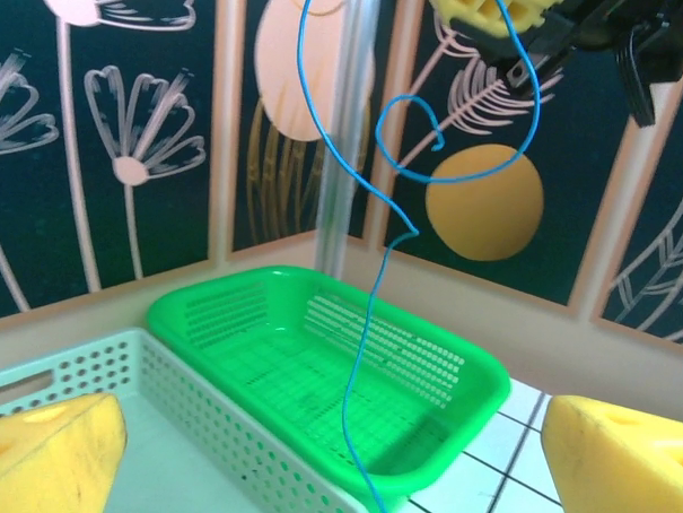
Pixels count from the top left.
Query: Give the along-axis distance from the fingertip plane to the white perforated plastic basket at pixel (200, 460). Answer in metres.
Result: 0.230 metres in the pointing direction.
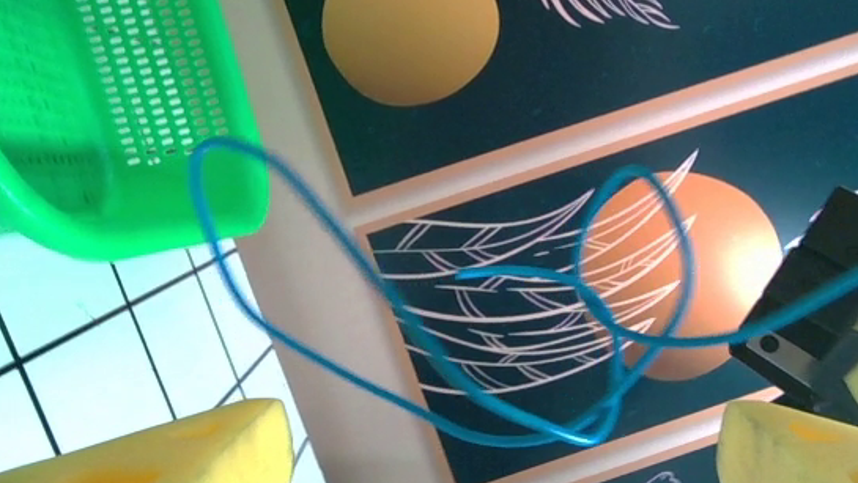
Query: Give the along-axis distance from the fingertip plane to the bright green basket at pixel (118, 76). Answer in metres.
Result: 0.346 metres in the pointing direction.
